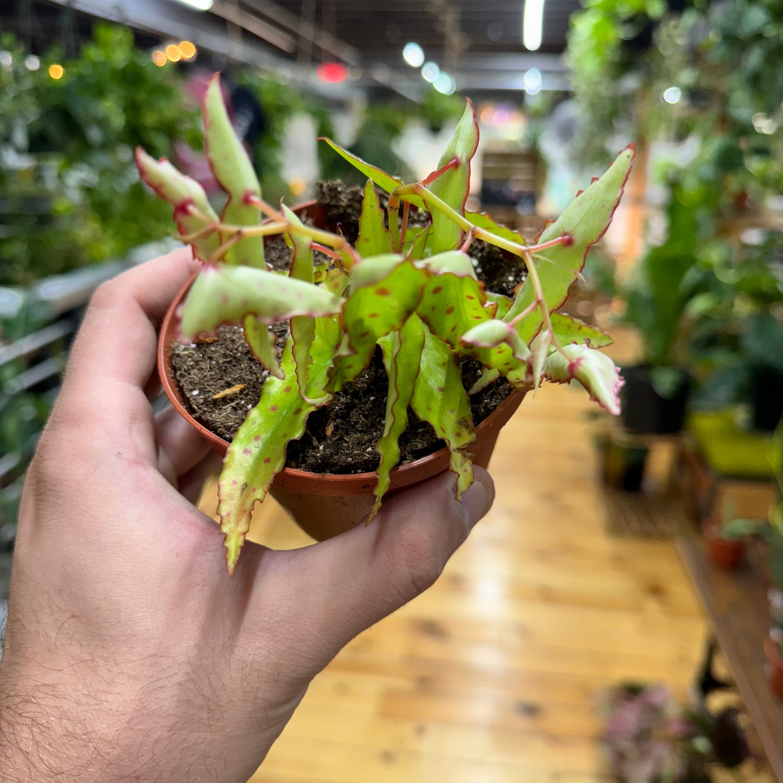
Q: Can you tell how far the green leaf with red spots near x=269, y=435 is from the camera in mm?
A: 226 mm
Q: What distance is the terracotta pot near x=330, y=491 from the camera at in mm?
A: 238 mm
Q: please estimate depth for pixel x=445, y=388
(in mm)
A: 225 mm
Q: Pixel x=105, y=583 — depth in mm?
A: 248 mm
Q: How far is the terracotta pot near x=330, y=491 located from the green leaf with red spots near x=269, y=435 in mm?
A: 24 mm
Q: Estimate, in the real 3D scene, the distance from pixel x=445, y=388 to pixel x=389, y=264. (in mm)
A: 52 mm
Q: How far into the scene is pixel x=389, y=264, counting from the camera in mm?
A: 181 mm
